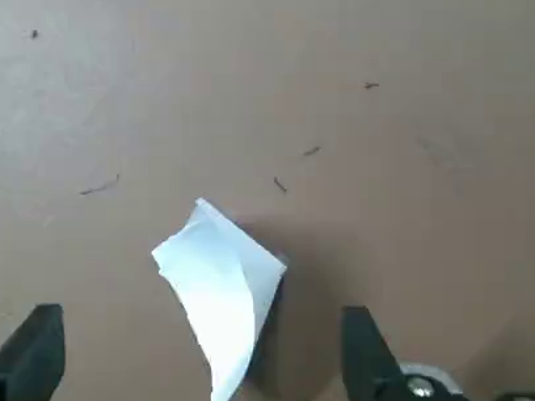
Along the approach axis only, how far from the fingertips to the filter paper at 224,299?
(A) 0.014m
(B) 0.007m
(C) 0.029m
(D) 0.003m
C

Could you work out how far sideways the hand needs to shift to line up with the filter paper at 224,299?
Right 0.005m.

